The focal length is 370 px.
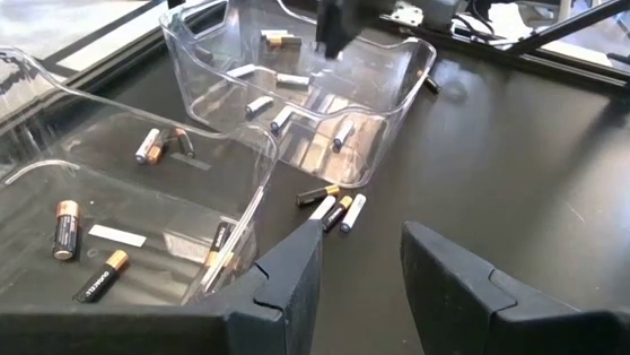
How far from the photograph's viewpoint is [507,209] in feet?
1.278

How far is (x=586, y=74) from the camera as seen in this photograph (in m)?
0.633

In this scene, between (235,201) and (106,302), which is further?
(235,201)

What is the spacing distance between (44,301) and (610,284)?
0.481m

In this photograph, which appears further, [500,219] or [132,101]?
[132,101]

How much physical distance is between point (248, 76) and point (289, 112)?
17.0 centimetres

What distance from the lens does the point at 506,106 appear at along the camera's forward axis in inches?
21.36

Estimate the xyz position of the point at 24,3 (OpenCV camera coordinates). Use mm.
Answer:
(-1766, -1054, 2264)

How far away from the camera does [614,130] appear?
535 mm

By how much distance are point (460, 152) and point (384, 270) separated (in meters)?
0.212

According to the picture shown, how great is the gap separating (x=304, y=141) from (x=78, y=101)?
0.259 metres

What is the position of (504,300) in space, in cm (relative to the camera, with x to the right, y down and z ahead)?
(3.2, 2.1, 6.0)

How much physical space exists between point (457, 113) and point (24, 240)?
0.504 m

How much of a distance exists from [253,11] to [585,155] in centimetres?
48.6

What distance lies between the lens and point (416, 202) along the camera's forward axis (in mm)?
379

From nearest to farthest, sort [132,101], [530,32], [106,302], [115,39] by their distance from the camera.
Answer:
[106,302]
[132,101]
[530,32]
[115,39]

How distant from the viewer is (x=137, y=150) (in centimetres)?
38.0

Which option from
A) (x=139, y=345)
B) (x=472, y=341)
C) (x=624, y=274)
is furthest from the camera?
(x=624, y=274)

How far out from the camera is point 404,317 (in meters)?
0.290

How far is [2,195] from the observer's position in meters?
0.323

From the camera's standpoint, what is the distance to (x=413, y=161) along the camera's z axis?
1.398 feet

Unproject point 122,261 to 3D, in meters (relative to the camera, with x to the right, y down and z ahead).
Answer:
(-0.148, 0.065, 0.285)

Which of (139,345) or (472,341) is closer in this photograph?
(139,345)
